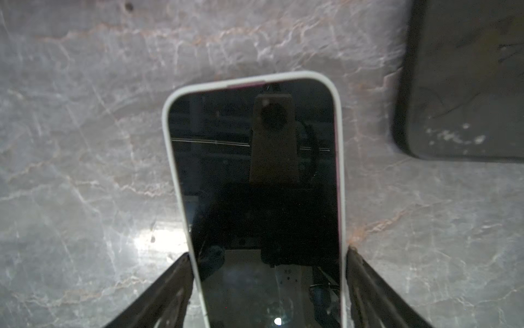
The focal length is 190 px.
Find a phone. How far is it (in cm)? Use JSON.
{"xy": [253, 132], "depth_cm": 8.4}
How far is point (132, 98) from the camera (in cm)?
8.7
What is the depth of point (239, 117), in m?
0.08
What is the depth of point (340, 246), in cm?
9.3
